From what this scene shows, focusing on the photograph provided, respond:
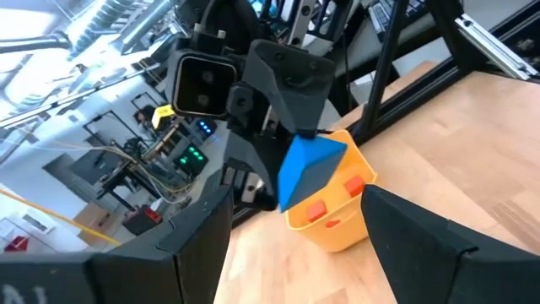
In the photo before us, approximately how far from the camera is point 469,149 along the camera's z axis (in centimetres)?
37.9

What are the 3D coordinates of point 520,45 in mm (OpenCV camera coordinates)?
(446, -197, 487)

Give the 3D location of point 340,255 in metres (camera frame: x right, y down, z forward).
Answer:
(0.097, 0.143, 0.386)

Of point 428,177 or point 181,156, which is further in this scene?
point 181,156

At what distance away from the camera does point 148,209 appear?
12.056ft

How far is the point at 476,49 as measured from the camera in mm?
483

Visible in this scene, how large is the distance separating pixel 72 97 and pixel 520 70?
16.797 feet

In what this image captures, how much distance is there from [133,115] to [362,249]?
4.89 metres

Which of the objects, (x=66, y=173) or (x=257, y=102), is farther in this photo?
(x=66, y=173)

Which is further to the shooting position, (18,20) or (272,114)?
(18,20)

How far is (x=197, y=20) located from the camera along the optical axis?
0.24 m

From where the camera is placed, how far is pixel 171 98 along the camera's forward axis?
0.20 meters

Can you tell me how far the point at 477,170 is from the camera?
0.35 meters

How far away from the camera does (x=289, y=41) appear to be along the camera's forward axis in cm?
18.4

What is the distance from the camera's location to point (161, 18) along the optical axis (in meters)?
4.02

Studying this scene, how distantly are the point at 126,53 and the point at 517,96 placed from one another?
4.88 m

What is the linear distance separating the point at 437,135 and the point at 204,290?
0.47m

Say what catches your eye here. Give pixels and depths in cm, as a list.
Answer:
- cube (308, 170): 12.3 cm
